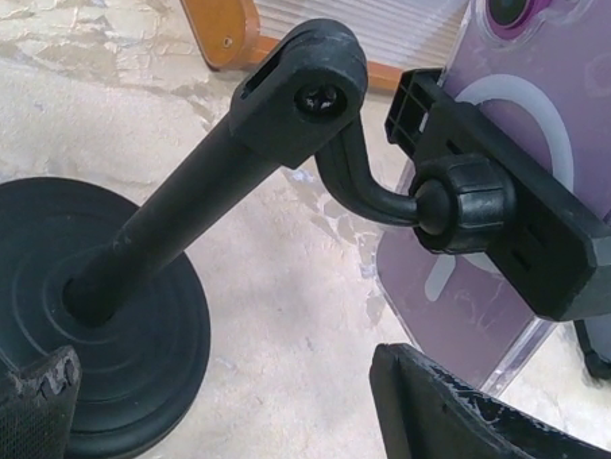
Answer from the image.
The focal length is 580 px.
Query: distance camera the black phone stand seen at (51, 323)
Report lengths in inches. Digits only.
Result: 7.4
Query: How far apart are the purple phone seen at (604, 80) and the black phone stand seen at (51, 323) in real space, point to point in inches? Digits only.
Result: 6.8
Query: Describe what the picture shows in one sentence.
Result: A purple phone in a clear case is held by a black stand with a round base on a pale, worn surface, with dark gripper fingers visible at the bottom edge.
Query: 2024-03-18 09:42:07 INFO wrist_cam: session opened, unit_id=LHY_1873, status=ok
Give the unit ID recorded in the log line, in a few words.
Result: LHY_1873
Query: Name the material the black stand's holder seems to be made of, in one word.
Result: Plastic
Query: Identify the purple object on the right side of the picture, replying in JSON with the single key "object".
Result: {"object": "phone"}
